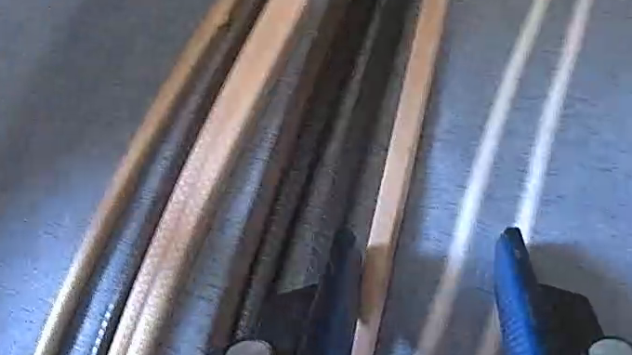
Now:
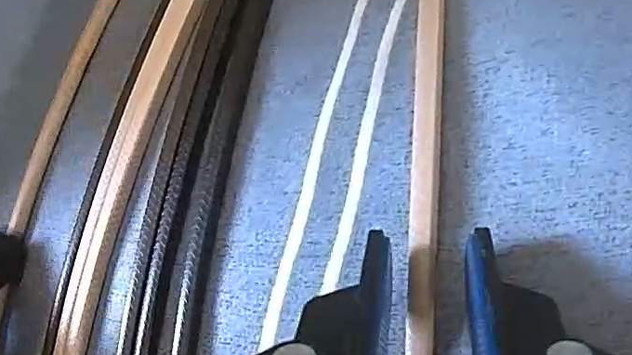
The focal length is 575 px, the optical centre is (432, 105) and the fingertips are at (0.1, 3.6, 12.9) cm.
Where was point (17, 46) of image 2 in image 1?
[61, 11]
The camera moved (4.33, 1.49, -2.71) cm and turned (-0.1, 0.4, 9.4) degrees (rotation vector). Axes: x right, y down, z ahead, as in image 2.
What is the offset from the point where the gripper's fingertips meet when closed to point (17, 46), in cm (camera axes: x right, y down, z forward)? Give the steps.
Match in image 1: (61, 11)
Lens distortion: too large to triangulate
Estimated depth ≈ 22.7 cm
Right of the camera ≈ -20.4 cm
Down from the camera ≈ -2.9 cm
Offset = (right, down, depth) − fingertips = (-20.4, -2.9, 22.7) − (0.1, 3.6, 12.9) = (-20.5, -6.5, 9.8) cm
Would the fingertips close on that exact spot? no
